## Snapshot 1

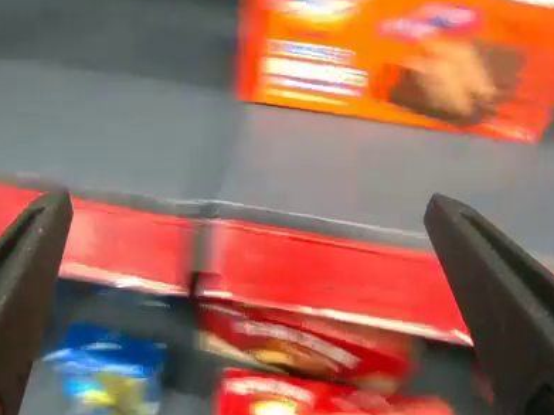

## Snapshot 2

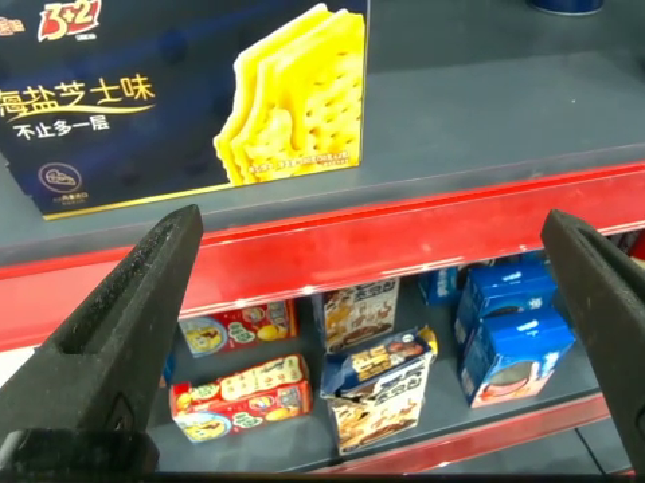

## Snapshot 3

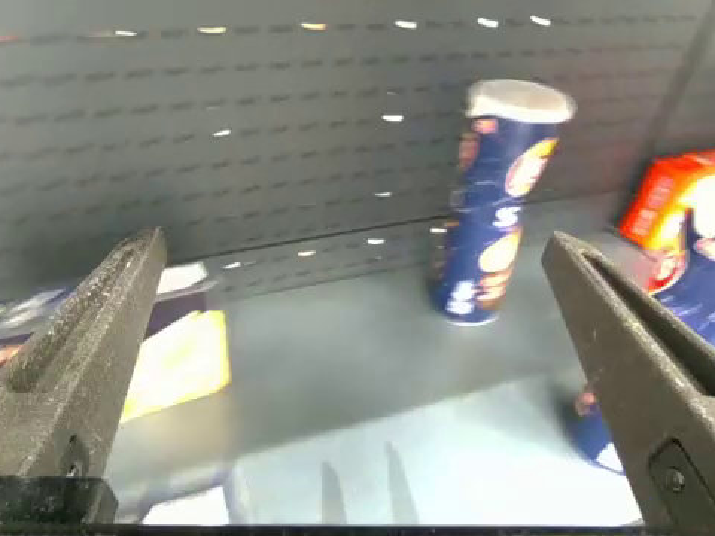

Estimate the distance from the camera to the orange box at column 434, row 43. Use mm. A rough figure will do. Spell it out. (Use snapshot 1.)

Two hundred thirty-nine millimetres

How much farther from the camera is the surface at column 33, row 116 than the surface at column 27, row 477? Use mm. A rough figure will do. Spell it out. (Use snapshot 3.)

Two hundred thirteen millimetres

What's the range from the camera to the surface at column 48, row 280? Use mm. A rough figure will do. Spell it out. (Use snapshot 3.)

Three hundred forty-two millimetres

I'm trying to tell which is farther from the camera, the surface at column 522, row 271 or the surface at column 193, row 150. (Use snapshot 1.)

The surface at column 193, row 150

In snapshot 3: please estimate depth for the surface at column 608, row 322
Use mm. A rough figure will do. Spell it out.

One hundred two millimetres

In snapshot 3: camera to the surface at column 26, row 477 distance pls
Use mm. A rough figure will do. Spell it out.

Sixty-one millimetres

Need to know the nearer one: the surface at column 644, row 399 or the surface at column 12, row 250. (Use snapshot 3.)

The surface at column 644, row 399

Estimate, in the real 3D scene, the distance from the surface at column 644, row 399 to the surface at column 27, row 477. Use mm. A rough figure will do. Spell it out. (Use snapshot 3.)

Ninety-nine millimetres

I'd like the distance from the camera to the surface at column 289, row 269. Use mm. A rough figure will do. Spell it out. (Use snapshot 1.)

Two hundred two millimetres

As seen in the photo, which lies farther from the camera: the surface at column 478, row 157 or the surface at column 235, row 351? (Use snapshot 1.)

The surface at column 235, row 351

